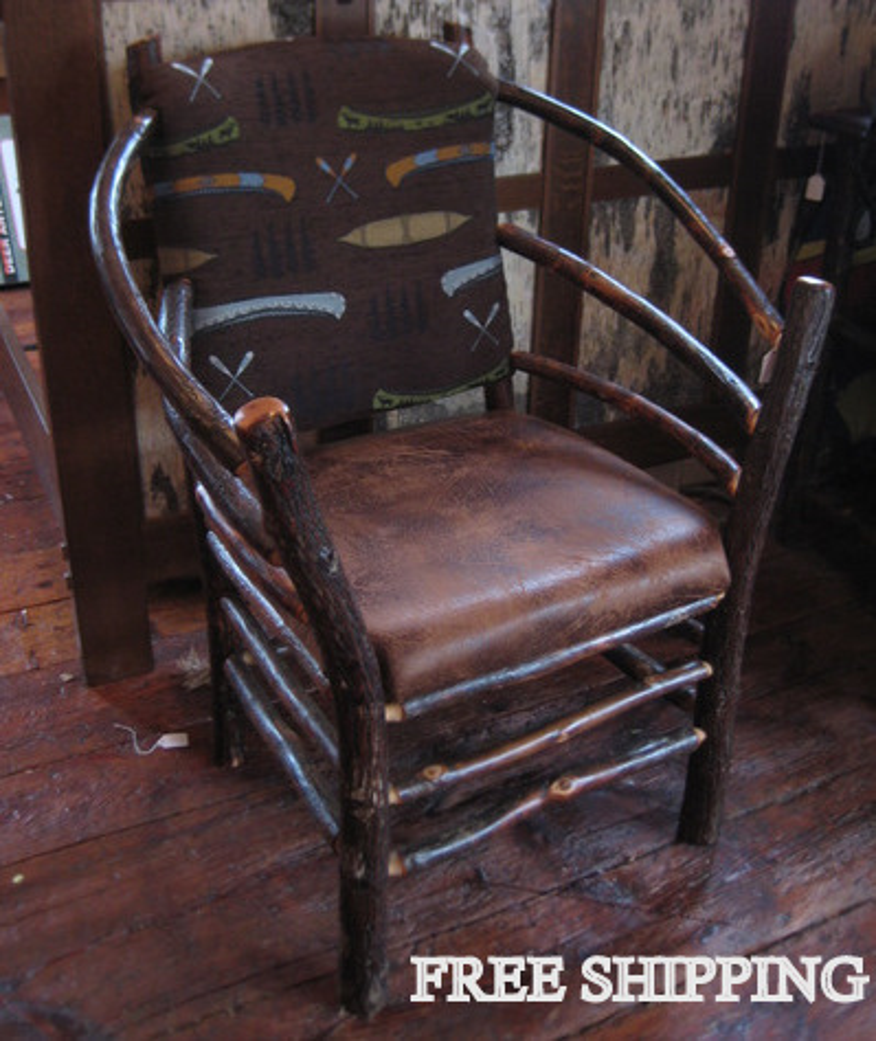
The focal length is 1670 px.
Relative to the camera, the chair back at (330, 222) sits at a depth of 206.2 centimetres.
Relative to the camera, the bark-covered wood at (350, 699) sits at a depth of 174.3 centimetres.
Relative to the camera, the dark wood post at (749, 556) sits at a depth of 196.2 centimetres.
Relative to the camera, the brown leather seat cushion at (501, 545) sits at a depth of 187.1 centimetres.
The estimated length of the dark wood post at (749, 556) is 66.9 centimetres.
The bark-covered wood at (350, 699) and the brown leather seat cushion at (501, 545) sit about 26.1 centimetres from each other.
